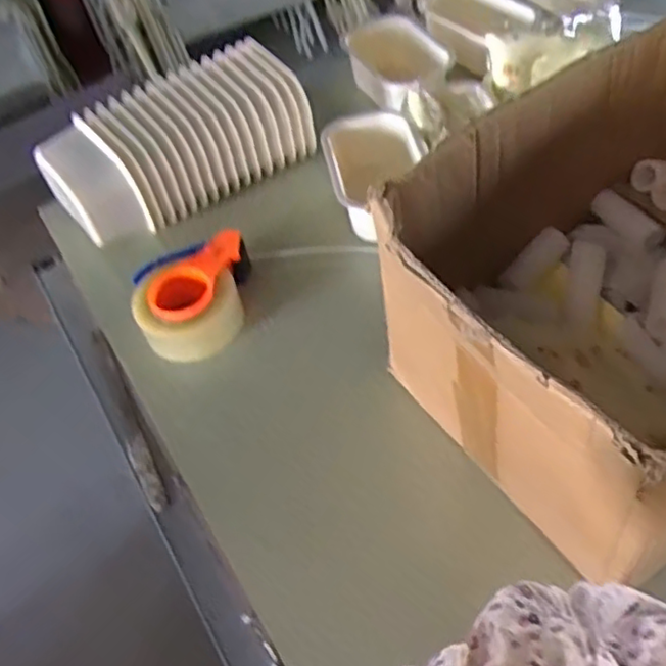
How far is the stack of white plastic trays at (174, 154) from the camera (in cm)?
89.1
